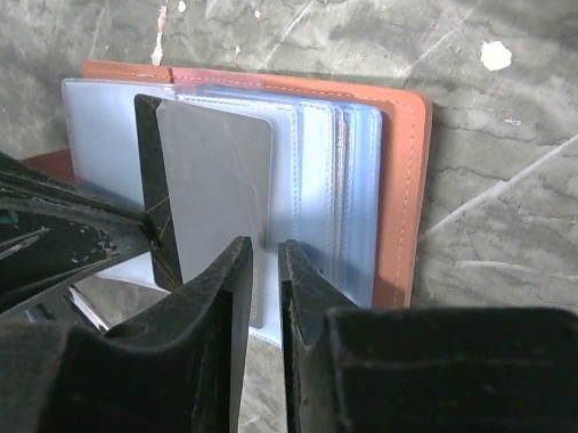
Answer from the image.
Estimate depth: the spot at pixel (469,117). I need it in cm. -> Approx. 11.8 cm
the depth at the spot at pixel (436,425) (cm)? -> Approx. 3.0 cm
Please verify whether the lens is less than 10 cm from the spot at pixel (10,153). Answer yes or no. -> No
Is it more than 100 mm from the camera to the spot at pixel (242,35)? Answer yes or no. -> Yes
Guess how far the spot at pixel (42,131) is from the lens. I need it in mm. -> Approx. 249 mm
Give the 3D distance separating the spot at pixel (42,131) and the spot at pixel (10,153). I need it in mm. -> Approx. 50 mm
